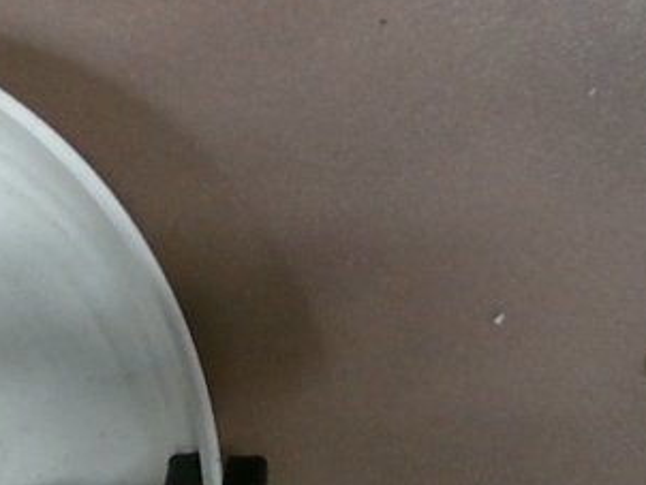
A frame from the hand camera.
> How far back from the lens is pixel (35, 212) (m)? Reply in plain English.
The estimated depth of pixel (35, 212) from the camera is 0.159 m.
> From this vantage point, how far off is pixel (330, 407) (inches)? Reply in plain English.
Looking through the camera, pixel (330, 407) is about 6.6 in away.
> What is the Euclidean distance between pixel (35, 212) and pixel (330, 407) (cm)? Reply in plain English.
The real-world distance between pixel (35, 212) and pixel (330, 407) is approximately 7.0 cm.
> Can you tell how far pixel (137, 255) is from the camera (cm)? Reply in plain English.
From the lens, pixel (137, 255) is about 15.3 cm away.
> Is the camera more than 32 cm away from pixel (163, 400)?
Nope.
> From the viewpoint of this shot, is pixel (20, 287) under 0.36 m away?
Yep.
